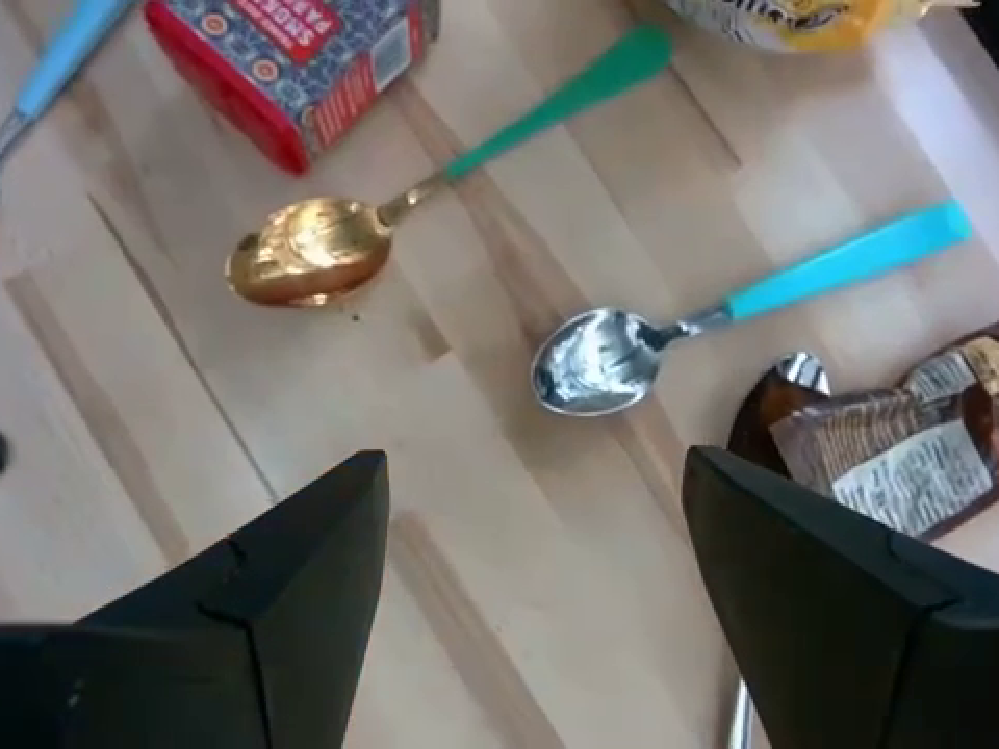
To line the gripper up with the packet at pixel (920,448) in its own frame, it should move 0.160 metres to the right and 0.066 metres down.
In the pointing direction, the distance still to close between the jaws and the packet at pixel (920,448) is 0.142 metres.
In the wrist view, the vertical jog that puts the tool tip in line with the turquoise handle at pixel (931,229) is 0.013 metres up.
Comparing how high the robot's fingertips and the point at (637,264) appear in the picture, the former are lower.
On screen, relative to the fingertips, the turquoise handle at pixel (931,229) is higher.
